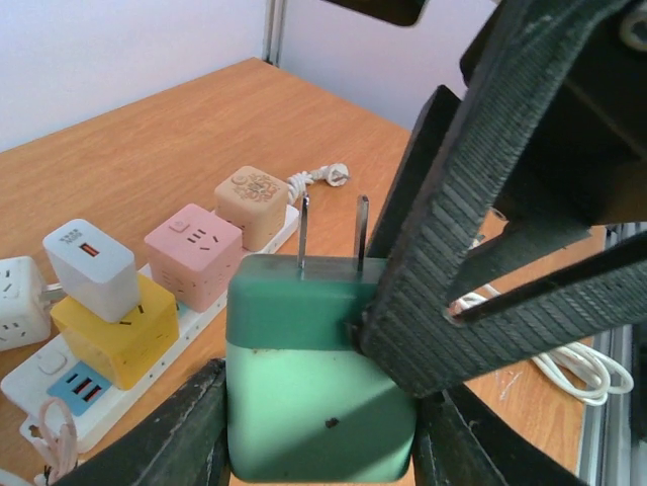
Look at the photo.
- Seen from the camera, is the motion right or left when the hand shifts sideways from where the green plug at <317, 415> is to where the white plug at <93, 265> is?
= left
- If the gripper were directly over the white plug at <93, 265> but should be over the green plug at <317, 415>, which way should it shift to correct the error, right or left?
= right
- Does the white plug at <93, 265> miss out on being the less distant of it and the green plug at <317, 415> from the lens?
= yes
